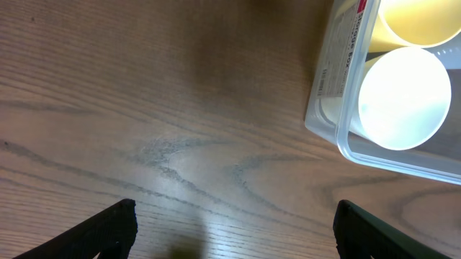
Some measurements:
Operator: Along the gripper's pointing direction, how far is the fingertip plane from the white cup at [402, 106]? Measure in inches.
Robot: Looks like 4.1 inches.
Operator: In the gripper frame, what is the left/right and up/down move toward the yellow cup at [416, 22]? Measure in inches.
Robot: Go 6.0 inches to the right and 2.7 inches up.
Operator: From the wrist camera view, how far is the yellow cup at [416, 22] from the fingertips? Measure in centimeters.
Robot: Estimated at 22.0 centimeters.
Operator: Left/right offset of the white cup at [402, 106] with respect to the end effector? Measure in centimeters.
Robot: It's 13.5 centimeters to the right.
